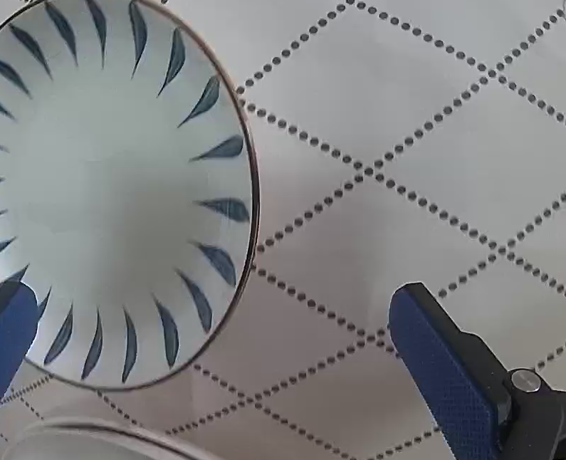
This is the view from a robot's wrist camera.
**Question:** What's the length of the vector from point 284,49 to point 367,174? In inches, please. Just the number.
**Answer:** 2.3

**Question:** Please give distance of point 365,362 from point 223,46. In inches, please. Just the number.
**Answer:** 5.6

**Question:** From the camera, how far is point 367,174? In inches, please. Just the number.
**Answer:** 6.5

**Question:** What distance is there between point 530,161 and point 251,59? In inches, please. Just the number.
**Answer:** 4.7

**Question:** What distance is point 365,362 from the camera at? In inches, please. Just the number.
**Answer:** 6.9

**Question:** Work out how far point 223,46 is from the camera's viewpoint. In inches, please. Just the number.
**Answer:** 6.6

